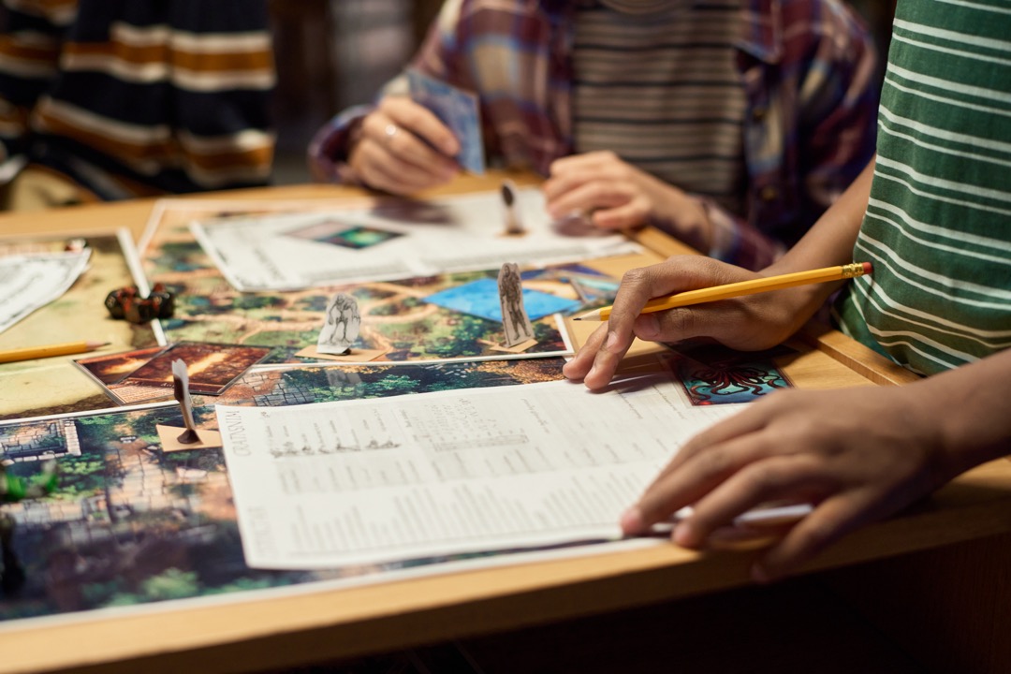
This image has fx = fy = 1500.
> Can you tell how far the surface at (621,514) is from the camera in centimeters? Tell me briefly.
Depth: 70.7 cm.
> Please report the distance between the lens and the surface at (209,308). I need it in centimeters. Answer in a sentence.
The surface at (209,308) sits about 97.5 cm away.
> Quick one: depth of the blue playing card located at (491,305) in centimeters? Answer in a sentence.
It's roughly 97.0 cm from the lens.
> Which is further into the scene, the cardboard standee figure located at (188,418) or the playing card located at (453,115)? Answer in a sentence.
My answer is the playing card.
